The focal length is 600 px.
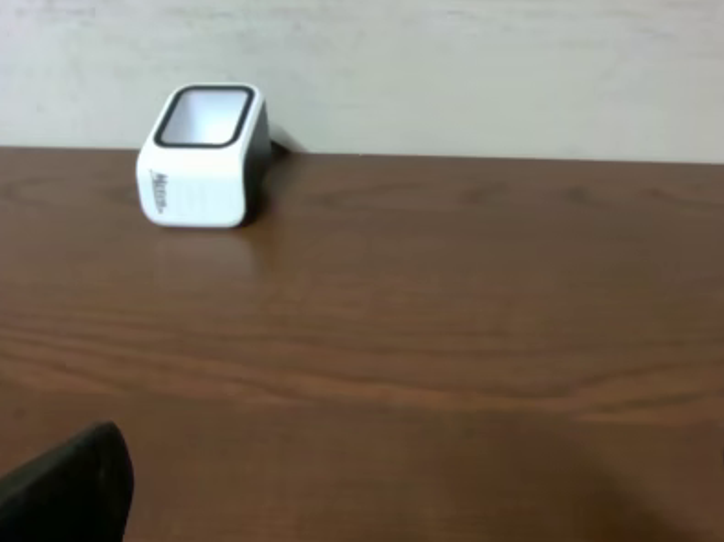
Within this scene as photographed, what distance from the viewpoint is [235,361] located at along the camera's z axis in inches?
14.05

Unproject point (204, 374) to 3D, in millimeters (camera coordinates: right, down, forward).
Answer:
(-89, 59, 350)

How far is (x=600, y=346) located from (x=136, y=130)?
504 mm

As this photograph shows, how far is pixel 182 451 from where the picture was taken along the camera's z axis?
1.003 feet

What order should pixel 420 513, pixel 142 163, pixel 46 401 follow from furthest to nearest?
1. pixel 142 163
2. pixel 46 401
3. pixel 420 513

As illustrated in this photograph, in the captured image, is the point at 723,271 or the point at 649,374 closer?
the point at 649,374

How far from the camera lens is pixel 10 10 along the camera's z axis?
0.58m

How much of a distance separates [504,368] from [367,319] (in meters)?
0.09

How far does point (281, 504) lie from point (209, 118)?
32.7 cm

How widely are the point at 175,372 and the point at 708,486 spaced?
0.28 metres

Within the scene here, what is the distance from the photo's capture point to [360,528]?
0.858 feet

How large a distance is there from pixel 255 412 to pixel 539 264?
0.22 metres

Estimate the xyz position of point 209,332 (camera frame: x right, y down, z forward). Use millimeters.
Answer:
(-94, 38, 381)

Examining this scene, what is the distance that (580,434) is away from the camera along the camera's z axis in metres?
0.29

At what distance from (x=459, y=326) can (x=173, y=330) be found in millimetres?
179

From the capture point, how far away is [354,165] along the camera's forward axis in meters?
0.57

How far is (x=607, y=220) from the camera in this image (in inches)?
18.24

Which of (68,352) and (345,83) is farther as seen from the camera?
(345,83)

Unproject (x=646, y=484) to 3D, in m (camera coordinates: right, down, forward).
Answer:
(0.131, 0.098, 0.265)

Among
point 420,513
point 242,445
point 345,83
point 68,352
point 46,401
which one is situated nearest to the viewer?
point 420,513

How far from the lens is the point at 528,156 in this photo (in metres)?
0.56

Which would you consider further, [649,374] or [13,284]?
[13,284]

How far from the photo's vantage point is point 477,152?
0.57 metres
